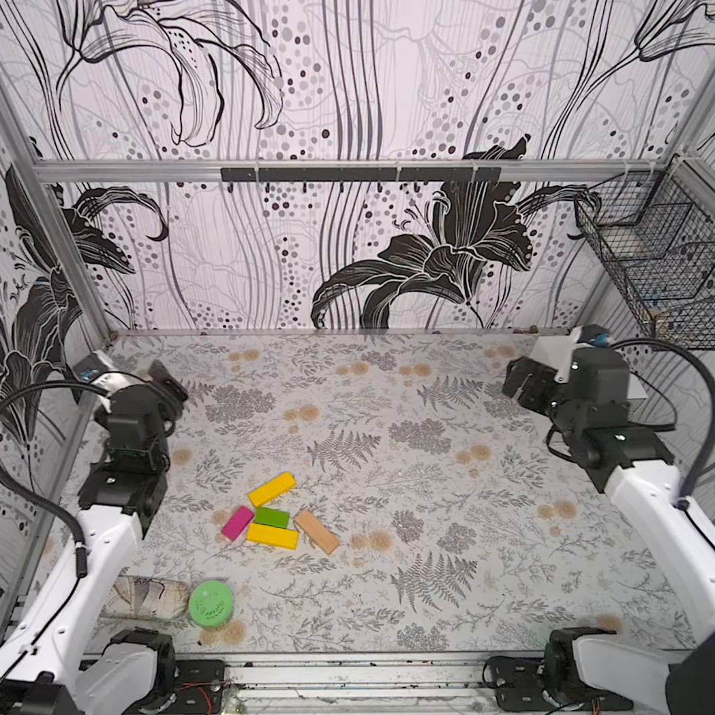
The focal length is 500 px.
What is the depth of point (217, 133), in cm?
90.6
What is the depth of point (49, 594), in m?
0.459
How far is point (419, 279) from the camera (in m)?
1.163
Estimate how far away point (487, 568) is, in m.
0.869
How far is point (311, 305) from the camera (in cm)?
122.2
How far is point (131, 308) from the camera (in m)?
1.221
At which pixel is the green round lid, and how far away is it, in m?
(210, 603), 0.791 m
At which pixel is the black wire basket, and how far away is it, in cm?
(683, 260), 90.8 cm
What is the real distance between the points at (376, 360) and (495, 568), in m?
0.514
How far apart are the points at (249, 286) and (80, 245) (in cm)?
37.3
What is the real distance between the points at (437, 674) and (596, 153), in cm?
95.8
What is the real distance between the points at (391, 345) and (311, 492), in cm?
43.6
